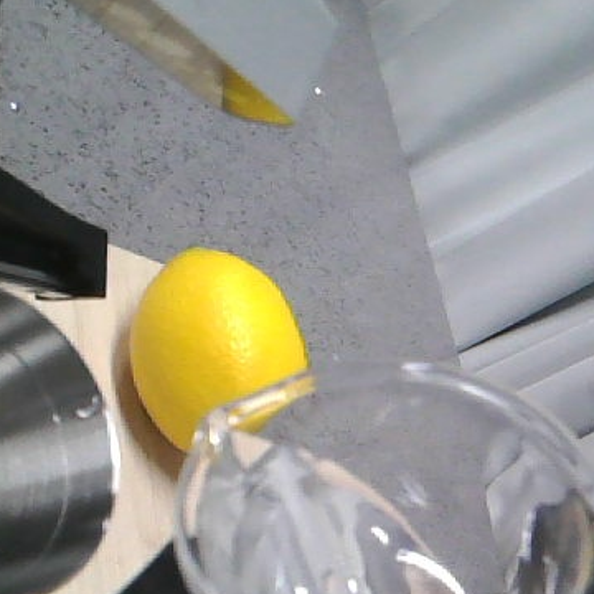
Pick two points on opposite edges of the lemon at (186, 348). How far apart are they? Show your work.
Physical size ~ 6.5 cm
Opposite edges: (136, 383), (277, 287)
Apparent size = sqrt((277 - 136)**2 + (383 - 287)**2) = 171 px
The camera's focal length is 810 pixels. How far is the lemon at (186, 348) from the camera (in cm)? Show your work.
Depth = focal length * physical size / apparent size = 810 * 6.5 / 171 = 30.8 cm
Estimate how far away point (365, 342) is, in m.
0.550
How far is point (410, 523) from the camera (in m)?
0.117
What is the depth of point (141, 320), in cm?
30.3
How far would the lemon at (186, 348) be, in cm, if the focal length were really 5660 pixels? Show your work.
Depth = focal length * physical size / apparent size = 5660 * 6.5 / 171 = 215.1 cm
